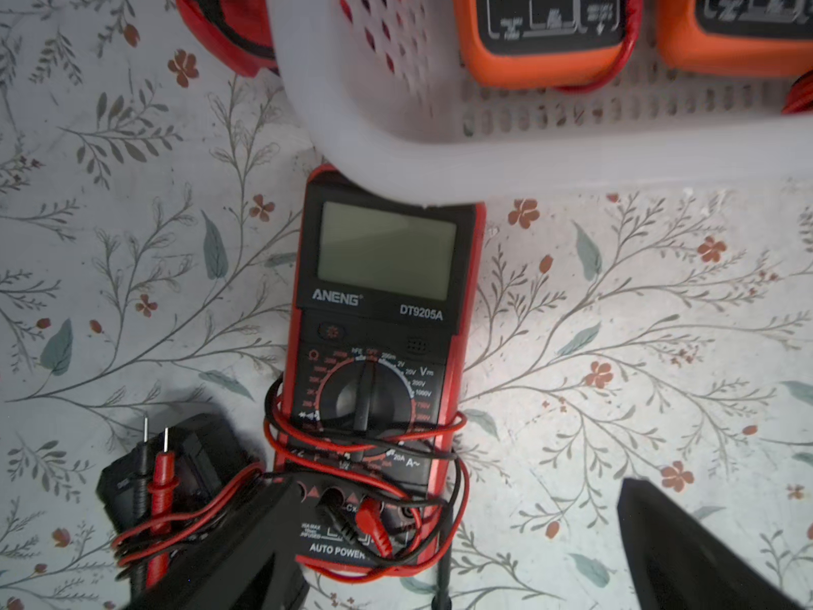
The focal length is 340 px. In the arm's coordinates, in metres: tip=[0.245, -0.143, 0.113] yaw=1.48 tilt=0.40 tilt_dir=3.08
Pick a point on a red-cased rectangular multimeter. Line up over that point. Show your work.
Red-cased rectangular multimeter: at (378, 358)
Spot straight below the gripper: (457, 402)
Gap right in the picture: about -0.037 m
Gap up in the picture: about 0.022 m
Picture right, in the arm's axes = (cos(yaw), sin(yaw)) = (cos(1.48), sin(1.48)) = (0.091, 0.996)
Picture up, in the arm's axes = (-sin(yaw), cos(yaw)) = (-0.996, 0.091)
Move = gap right * picture right + gap up * picture up = -0.037 * (0.091, 0.996) + 0.022 * (-0.996, 0.091) = (-0.025, -0.035) m
New position = tip + move = (0.245, -0.143) + (-0.025, -0.035) = (0.220, -0.178) m
Distance to move = sqrt((-0.025)^2 + (-0.035)^2) = 0.043 m
Lined up before the move (within 0.02 m)? 0.043 >= 0.02, so no
